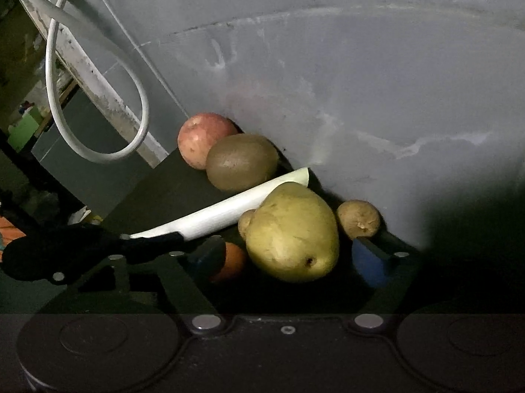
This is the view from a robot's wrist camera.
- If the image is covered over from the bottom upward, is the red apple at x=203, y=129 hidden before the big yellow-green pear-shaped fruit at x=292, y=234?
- no
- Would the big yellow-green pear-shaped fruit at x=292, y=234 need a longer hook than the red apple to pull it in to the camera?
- no
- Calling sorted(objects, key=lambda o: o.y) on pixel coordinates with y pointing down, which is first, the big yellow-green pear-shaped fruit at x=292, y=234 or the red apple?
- the red apple
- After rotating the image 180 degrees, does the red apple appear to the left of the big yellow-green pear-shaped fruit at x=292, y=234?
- no
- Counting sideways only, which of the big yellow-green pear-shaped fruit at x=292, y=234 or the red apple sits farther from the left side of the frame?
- the big yellow-green pear-shaped fruit
